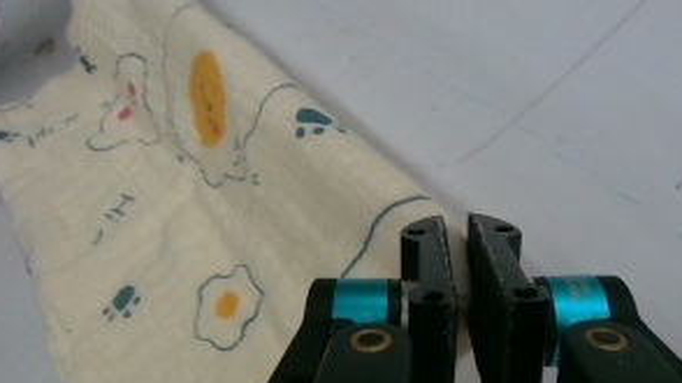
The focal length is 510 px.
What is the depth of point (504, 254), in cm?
9.2
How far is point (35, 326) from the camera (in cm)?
20.5
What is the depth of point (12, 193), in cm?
23.9
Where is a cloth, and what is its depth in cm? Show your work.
Pixel: (196, 193)
Endpoints: (48, 343), (281, 72)
Size in the image = √((281 - 48)² + (343 - 72)²) = 357 px
Physical size ≈ 13.9 cm
Depth = focal length · physical size / size in the image = 510 · 13.9 / 357 = 19.9 cm
